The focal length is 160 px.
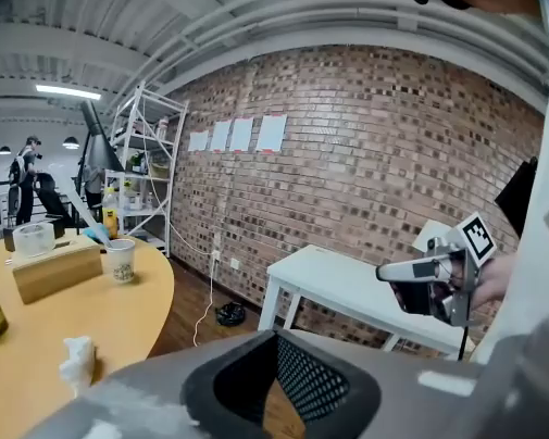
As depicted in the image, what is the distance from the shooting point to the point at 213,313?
47.17 inches

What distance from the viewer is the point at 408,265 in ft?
0.62

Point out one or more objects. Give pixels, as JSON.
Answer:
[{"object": "tissue", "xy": [76, 361]}]

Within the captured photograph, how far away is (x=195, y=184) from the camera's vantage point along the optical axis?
5.613ft

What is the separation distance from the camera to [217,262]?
1.55 metres

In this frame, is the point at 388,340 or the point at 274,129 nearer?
the point at 388,340

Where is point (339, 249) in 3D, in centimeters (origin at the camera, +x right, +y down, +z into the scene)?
(43.4, 19.0, 103.7)

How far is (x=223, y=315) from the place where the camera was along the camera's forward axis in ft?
3.64

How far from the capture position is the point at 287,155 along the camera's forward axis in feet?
3.98

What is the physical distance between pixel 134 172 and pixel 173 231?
0.87 m

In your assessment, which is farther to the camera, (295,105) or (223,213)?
(223,213)

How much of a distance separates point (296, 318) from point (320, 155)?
1.24 metres

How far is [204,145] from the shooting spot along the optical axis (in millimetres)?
1640

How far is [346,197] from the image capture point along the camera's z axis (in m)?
1.02

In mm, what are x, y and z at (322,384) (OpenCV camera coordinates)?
(23, 76, 52)

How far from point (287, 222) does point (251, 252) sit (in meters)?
0.42

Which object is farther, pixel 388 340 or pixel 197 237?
pixel 197 237

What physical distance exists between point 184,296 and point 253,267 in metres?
0.74
